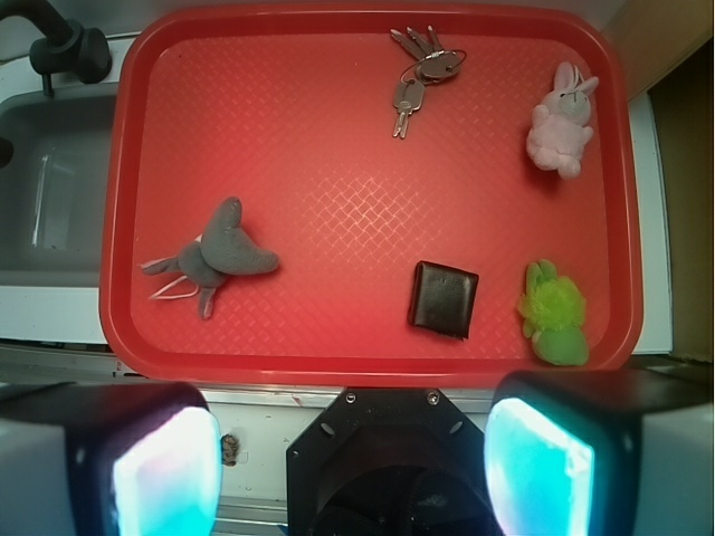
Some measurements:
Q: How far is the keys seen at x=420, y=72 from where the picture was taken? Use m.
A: 0.289 meters.
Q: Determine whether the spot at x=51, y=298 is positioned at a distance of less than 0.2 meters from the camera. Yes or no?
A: No.
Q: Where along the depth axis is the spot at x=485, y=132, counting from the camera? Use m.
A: 0.288 meters.
